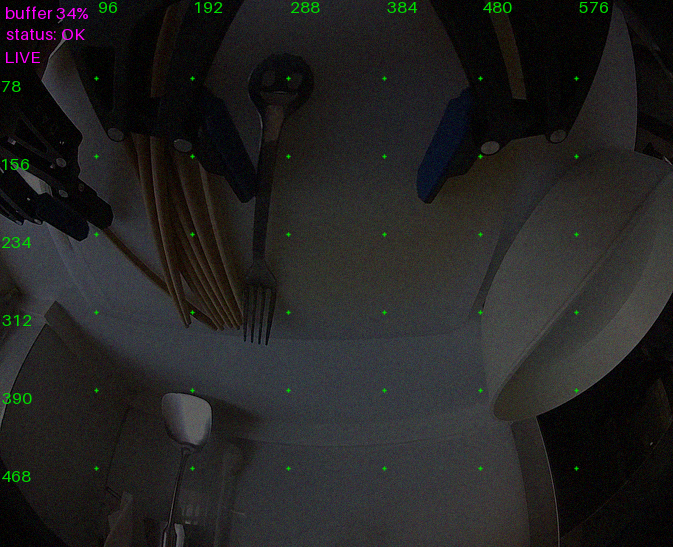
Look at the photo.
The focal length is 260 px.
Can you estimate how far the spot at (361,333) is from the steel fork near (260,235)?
About 10.5 centimetres
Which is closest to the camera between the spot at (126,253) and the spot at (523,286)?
The spot at (523,286)
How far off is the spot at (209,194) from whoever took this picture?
About 11.8 centimetres
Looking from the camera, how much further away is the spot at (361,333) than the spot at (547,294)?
About 9.6 centimetres
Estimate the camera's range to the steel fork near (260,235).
About 13.8 centimetres
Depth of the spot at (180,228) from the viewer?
About 12.8 centimetres
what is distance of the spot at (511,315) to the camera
About 12.3 centimetres
